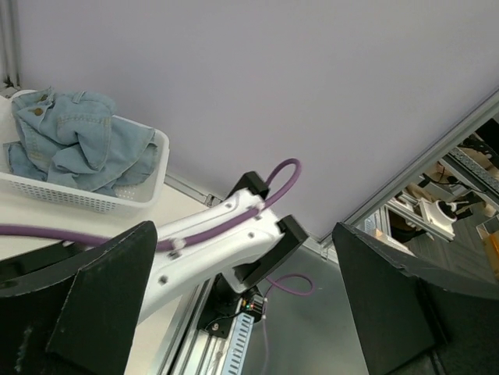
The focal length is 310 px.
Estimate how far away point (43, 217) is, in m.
0.631
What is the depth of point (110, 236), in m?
0.670
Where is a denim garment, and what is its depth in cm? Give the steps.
Pixel: (73, 144)
Opposite edges: (73, 187), (92, 93)
Size in the image = sqrt((92 - 73)^2 + (187 - 93)^2) = 96 px
True size ≈ 20.9 cm
Depth = focal length * true size / size in the image = 310 * 20.9 / 96 = 67.5 cm
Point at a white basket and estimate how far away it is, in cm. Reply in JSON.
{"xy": [26, 187], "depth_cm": 58.5}
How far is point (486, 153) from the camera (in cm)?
76.7
